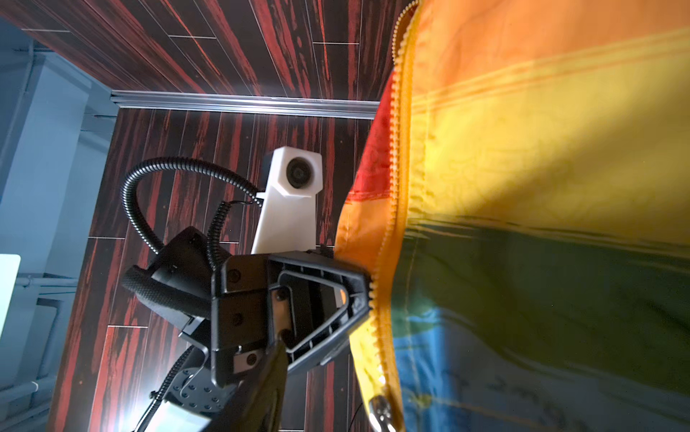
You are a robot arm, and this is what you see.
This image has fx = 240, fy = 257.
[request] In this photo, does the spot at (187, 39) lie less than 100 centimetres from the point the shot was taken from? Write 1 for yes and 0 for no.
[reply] 1
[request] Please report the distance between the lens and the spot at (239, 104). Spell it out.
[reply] Seventy-nine centimetres.
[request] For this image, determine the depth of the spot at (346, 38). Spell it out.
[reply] Fifty-six centimetres.
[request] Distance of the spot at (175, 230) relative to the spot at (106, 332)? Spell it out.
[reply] Thirty-one centimetres.
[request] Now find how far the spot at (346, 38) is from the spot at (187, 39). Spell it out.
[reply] Thirty-eight centimetres.
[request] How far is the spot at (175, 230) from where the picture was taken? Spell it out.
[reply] Seventy-three centimetres.
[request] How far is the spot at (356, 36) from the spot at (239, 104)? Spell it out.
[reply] Forty-five centimetres.
